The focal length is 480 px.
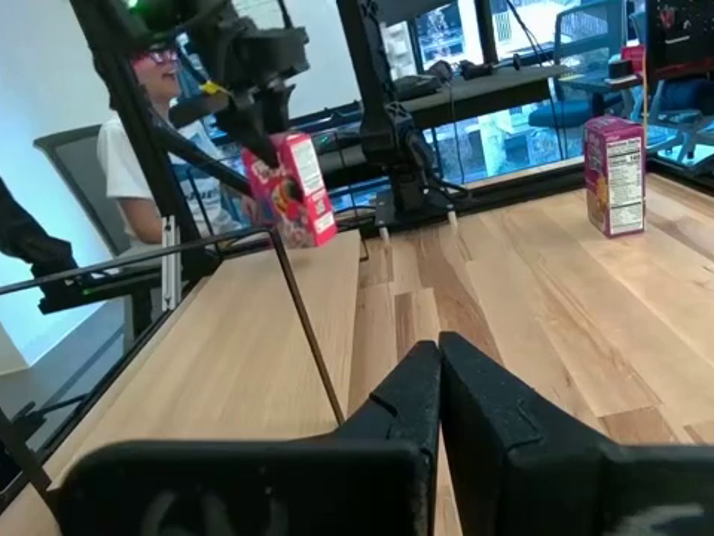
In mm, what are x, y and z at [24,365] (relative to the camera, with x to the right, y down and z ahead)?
(-1984, 584, 3012)

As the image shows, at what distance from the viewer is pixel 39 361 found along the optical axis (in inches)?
121.20

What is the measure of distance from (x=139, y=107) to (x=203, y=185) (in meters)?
0.139

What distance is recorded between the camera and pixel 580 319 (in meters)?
0.412

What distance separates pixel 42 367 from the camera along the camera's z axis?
299.1 cm

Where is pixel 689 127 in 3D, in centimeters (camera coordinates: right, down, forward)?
(205.5, -87.0, 281.7)

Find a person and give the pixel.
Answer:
(127, 161)

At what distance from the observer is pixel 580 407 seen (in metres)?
0.321

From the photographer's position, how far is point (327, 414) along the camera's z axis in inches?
13.06

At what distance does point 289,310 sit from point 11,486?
0.857 ft

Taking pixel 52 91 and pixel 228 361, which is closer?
pixel 228 361

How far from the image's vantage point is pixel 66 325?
3433mm

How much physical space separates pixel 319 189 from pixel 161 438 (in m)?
0.308

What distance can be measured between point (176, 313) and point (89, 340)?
2946 mm

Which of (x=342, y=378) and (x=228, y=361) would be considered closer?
(x=342, y=378)

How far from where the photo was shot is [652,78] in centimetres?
213.7

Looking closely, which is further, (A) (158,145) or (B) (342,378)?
(A) (158,145)

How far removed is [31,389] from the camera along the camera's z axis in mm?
2746
